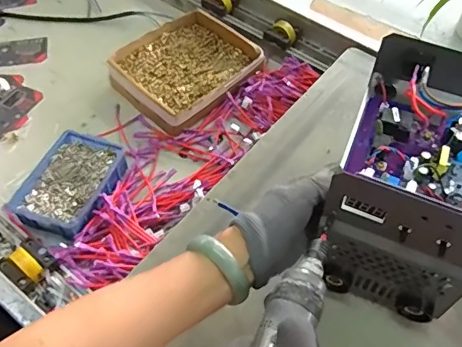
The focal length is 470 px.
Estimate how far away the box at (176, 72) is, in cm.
81.7
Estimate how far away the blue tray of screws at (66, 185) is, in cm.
66.4
